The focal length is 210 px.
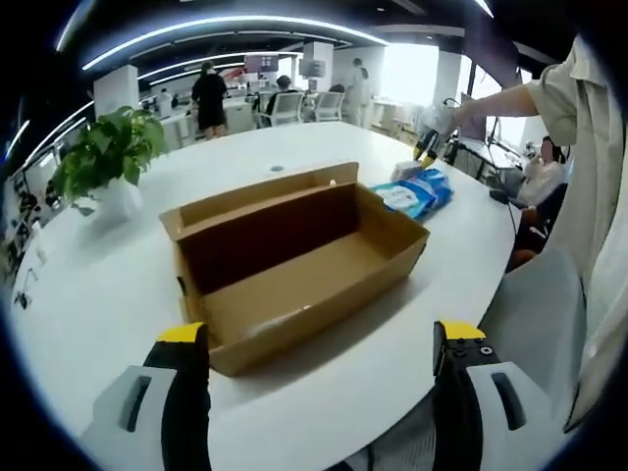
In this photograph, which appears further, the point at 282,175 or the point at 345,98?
the point at 345,98

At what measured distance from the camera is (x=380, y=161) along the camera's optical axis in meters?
0.67

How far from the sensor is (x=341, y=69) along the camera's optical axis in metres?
4.66

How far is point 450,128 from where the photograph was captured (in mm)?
398

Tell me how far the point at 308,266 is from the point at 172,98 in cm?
661.7

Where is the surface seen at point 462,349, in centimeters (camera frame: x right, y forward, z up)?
(6.5, 6.8, -5.3)

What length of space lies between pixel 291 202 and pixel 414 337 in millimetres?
247

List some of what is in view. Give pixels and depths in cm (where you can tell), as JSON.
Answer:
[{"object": "brown cardboard shoe box", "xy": [294, 260], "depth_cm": 31.6}, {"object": "potted green plant", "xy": [108, 153]}]

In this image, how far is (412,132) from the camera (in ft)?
12.95

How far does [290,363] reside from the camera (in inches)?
7.81

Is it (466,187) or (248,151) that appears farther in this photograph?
(248,151)

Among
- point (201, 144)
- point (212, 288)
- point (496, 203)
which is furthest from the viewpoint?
point (201, 144)

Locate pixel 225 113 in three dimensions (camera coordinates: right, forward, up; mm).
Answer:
(-1365, 2346, 1703)

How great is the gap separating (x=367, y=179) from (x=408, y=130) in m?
4.47

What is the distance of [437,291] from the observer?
27.8cm

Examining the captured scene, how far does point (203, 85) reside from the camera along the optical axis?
5.686ft

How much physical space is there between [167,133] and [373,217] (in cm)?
312.5

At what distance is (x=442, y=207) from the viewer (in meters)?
0.47
